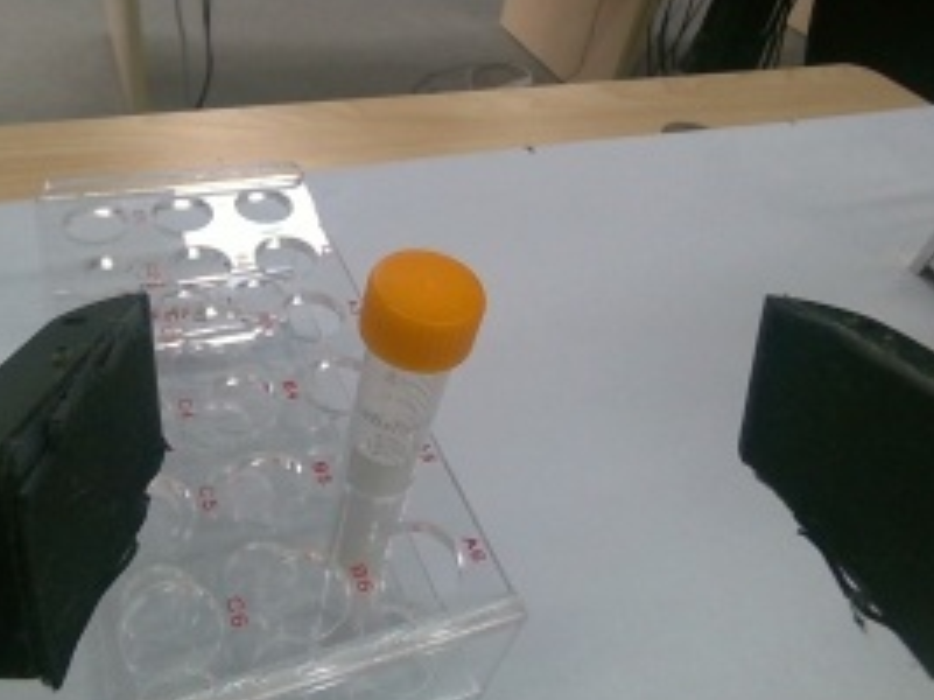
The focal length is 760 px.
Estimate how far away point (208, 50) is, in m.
1.913
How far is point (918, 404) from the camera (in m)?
0.074
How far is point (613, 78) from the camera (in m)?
1.814
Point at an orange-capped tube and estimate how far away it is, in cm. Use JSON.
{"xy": [407, 400], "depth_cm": 13.9}
